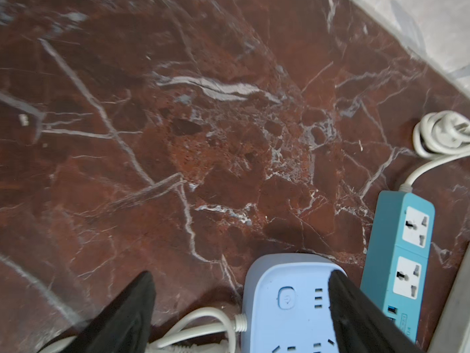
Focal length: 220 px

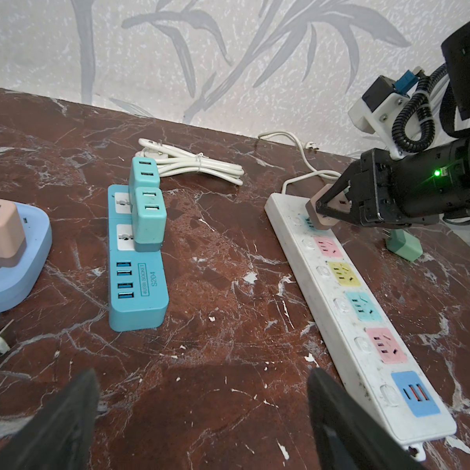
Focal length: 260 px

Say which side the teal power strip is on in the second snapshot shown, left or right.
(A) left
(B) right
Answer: A
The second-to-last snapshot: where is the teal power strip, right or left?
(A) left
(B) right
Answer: B
